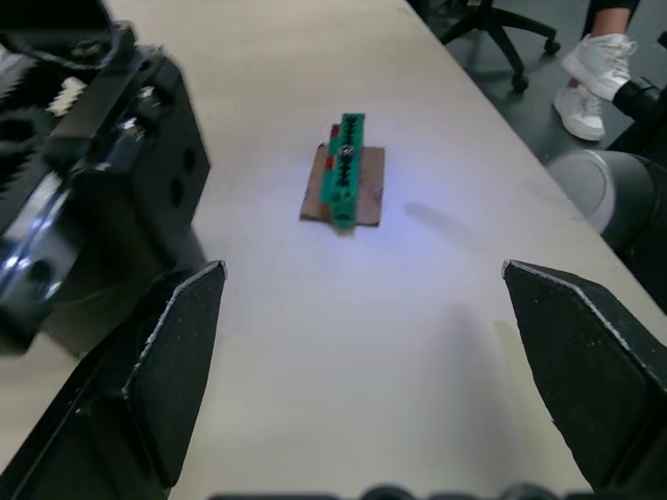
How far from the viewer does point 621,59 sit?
908 mm

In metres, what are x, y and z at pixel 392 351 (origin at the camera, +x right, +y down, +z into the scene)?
(0.016, 0.028, 0.113)

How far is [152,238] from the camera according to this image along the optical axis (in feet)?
0.259

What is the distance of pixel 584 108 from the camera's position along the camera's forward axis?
1.063m

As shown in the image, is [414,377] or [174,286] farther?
[414,377]

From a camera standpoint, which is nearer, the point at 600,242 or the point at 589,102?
the point at 600,242

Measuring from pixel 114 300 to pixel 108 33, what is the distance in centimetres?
5.6

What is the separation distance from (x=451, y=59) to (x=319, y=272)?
0.486 feet

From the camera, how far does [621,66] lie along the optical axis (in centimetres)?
91.0

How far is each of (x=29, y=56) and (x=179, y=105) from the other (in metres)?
0.032

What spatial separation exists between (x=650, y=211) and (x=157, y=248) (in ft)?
1.049

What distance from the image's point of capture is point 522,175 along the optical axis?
15.5 cm

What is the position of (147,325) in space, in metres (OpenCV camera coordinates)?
(-0.030, 0.012, 0.066)

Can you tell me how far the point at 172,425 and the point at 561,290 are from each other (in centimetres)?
7.4

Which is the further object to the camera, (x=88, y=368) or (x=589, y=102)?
(x=589, y=102)

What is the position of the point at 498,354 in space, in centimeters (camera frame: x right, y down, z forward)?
(4.5, 2.9, 11.1)

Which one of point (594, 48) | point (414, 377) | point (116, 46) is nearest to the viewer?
point (116, 46)

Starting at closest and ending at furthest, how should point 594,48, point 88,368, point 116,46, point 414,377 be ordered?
point 88,368, point 116,46, point 414,377, point 594,48

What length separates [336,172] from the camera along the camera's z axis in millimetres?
137

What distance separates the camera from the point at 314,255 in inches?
5.38

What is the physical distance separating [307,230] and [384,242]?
2.7cm

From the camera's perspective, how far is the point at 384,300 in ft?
0.409

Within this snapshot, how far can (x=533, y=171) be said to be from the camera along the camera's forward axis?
156 millimetres
